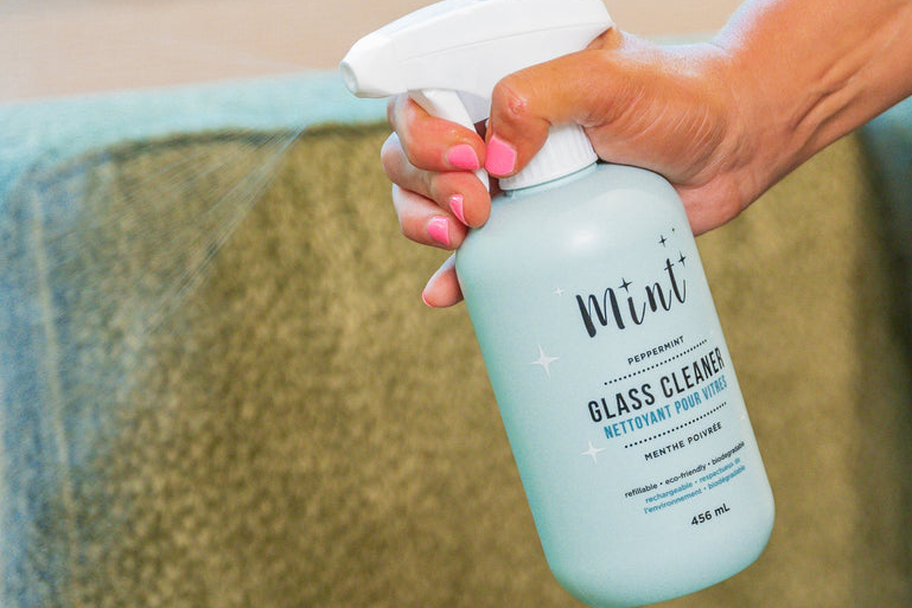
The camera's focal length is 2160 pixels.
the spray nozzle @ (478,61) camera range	72.2 centimeters.
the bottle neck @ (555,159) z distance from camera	73.6 centimeters.
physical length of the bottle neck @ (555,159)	3.4 centimeters.
